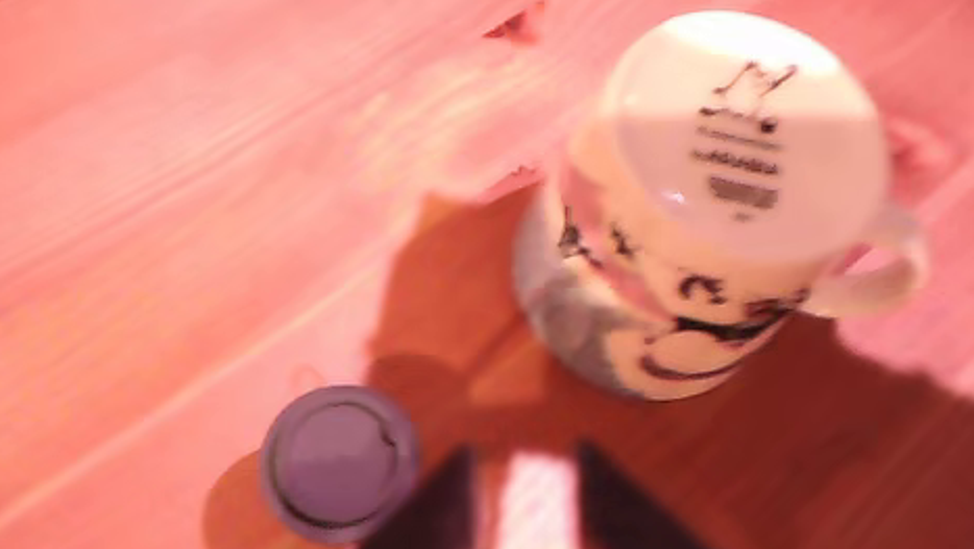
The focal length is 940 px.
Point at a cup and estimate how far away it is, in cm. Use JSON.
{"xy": [701, 211], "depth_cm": 21.4}
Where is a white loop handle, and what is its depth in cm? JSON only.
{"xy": [874, 291], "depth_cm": 25.5}
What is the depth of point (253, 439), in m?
0.256
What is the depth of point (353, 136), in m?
0.303
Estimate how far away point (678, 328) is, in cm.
24.0
